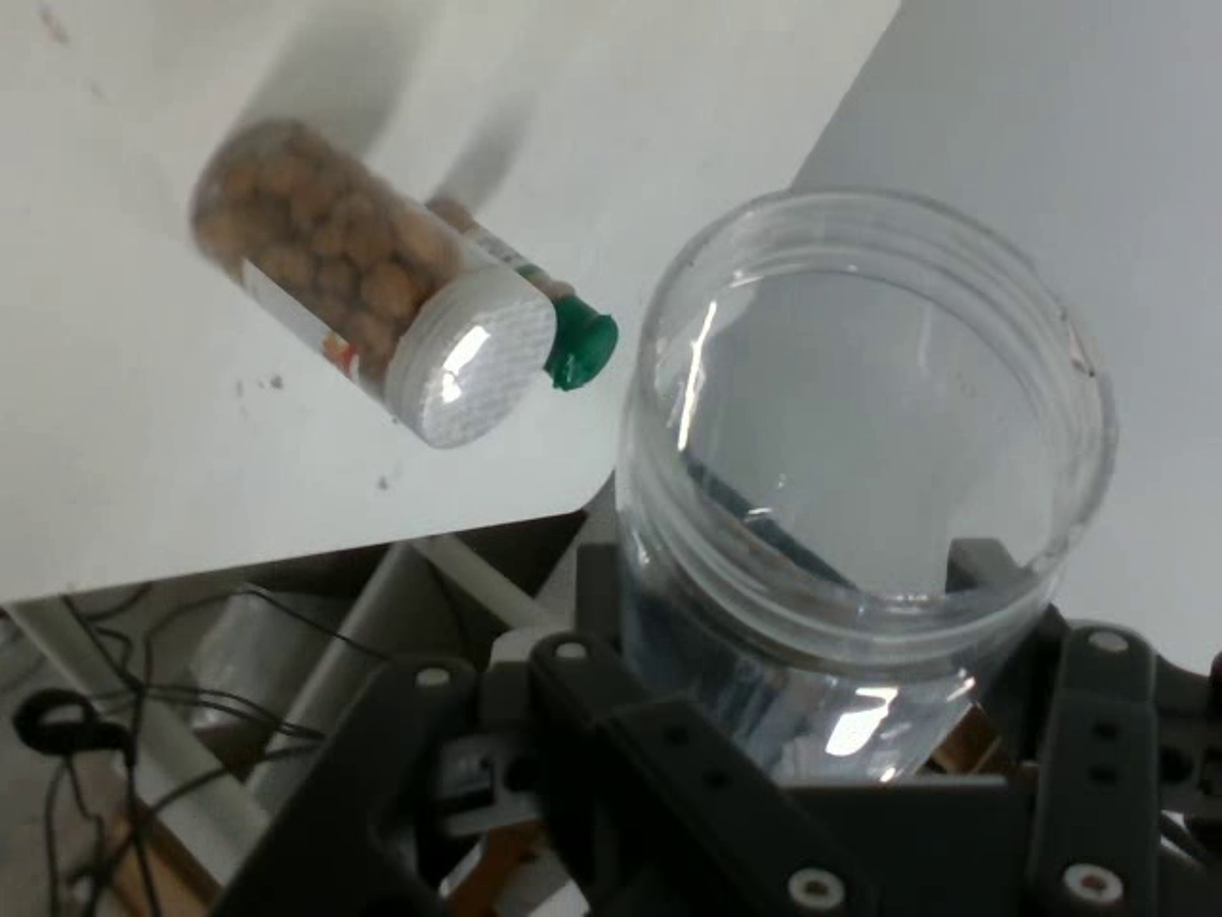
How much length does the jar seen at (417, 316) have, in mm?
134 millimeters
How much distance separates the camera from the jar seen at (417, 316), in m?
0.371 meters
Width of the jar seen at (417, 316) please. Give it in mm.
60 millimeters
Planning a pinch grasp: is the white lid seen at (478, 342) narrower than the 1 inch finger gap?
no
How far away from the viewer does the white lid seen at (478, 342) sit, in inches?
14.7 inches
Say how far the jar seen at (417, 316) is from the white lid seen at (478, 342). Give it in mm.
21 millimeters
